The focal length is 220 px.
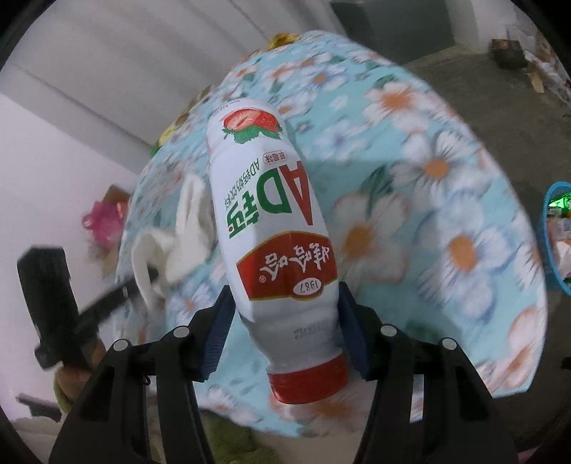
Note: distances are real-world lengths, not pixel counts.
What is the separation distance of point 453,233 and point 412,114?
0.335 ft

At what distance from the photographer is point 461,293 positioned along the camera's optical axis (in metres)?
0.085

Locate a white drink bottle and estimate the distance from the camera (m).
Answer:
[274,228], 0.096 m

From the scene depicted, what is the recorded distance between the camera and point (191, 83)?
0.853m

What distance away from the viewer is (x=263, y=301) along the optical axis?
9.0cm

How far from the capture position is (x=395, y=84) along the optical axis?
0.150 m

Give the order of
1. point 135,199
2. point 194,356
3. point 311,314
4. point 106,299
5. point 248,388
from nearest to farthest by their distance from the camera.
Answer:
1. point 194,356
2. point 311,314
3. point 248,388
4. point 106,299
5. point 135,199

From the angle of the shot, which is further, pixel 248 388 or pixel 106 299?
pixel 106 299

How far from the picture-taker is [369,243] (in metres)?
0.125

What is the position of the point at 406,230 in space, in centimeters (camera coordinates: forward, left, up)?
(11.5, -7.2, 0.3)

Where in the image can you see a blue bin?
(556, 232)

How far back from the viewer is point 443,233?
0.102 meters

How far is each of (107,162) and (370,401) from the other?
1.386m

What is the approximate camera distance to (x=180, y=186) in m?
0.297

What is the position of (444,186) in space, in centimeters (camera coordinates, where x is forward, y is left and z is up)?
(10.8, -10.1, 3.1)

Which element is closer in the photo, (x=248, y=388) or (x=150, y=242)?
(x=248, y=388)

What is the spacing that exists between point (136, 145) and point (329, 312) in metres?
1.429

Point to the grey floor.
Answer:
(482, 89)

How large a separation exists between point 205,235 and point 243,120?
0.111 m

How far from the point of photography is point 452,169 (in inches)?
4.22
